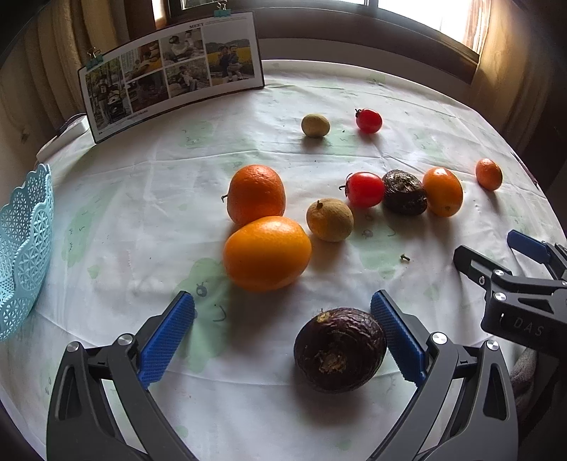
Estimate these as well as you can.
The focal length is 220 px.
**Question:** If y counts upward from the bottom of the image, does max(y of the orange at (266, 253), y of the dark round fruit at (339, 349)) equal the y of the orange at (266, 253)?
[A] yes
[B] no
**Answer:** [A] yes

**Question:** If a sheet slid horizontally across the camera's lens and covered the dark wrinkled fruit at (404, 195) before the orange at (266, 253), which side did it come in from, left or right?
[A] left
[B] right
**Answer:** [B] right

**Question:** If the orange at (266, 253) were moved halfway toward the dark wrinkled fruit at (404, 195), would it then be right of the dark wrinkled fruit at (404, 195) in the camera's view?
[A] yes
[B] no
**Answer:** [B] no

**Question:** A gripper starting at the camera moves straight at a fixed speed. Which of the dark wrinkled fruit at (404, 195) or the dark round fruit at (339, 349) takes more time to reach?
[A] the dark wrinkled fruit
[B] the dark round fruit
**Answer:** [A] the dark wrinkled fruit

